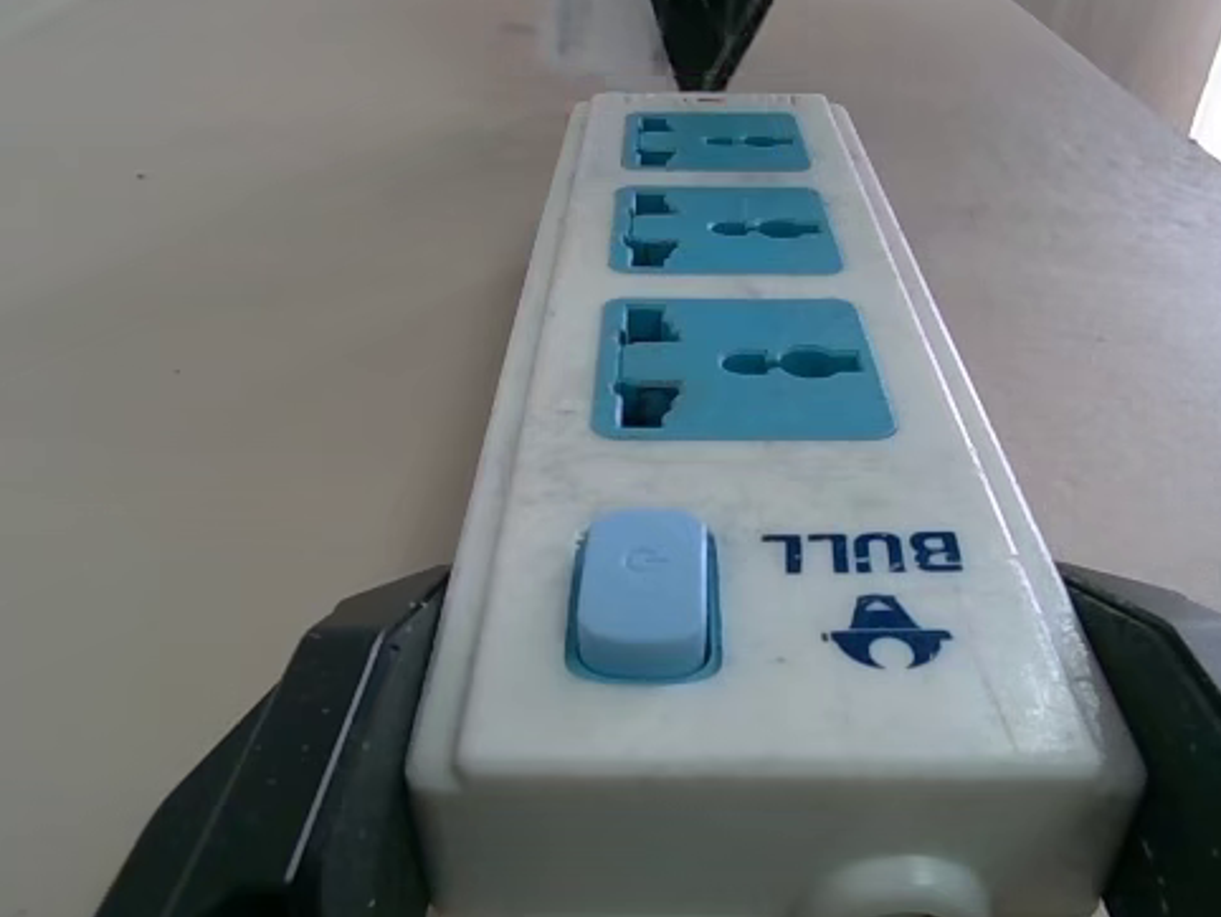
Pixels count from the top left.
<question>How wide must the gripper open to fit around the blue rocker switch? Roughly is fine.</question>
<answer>1 centimetre.</answer>
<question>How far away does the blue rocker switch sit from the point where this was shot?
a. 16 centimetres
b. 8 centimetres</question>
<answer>b.</answer>
